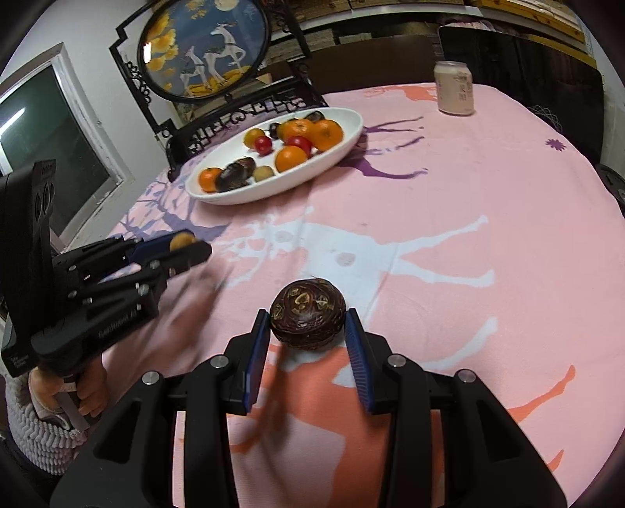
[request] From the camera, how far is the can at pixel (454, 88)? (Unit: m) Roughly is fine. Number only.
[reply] 0.25
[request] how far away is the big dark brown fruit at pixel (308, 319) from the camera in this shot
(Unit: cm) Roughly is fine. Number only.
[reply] 11
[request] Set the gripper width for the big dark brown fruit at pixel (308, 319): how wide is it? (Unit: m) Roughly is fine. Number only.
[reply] 0.04
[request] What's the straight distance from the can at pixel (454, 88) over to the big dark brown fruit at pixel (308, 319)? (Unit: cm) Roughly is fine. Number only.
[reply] 39
